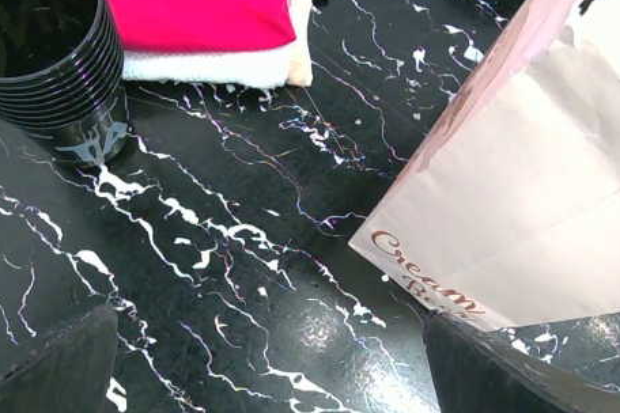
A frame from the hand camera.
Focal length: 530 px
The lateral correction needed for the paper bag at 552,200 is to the right.
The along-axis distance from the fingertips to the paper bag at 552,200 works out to 7.0 centimeters.
